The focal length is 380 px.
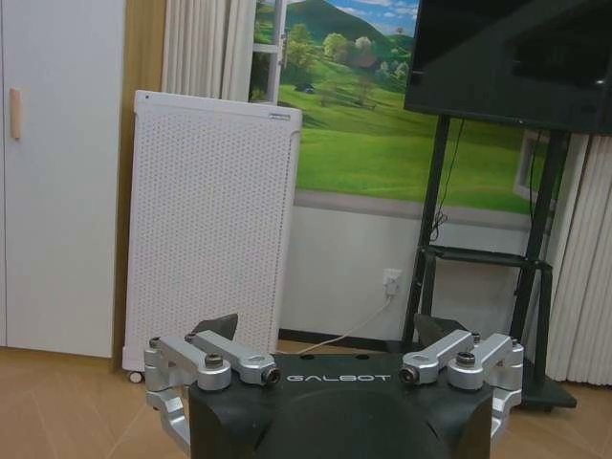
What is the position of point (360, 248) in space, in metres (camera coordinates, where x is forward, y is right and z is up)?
(1.858, 0.256, -0.064)

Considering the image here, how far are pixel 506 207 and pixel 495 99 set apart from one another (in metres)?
0.56

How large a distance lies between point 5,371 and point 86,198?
0.73 m

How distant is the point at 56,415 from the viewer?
1.21 m

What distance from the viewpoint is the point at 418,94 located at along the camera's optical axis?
148.4 centimetres

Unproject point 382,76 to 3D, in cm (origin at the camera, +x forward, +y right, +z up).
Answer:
(172.6, 34.1, 72.9)

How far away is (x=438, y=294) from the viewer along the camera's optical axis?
189.0cm

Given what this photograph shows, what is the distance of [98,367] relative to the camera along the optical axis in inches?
57.83

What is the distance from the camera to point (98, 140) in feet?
4.26

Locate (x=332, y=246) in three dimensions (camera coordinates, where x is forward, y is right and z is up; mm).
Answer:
(1859, 120, -54)

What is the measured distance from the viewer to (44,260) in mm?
1374

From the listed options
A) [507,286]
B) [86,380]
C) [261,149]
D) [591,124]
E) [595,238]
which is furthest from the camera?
[507,286]

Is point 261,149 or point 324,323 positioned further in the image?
point 324,323

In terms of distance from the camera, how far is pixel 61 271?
4.526ft

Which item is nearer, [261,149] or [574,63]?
[261,149]

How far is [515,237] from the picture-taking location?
1.84 metres

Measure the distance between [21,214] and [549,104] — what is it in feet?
6.76

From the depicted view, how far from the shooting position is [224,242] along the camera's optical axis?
1326 millimetres

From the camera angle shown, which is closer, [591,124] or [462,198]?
[591,124]

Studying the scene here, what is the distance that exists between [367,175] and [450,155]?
1.322 feet

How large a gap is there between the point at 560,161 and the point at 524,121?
0.40 m

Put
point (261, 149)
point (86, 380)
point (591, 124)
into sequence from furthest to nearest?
point (591, 124), point (86, 380), point (261, 149)

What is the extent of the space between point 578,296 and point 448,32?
4.311 ft
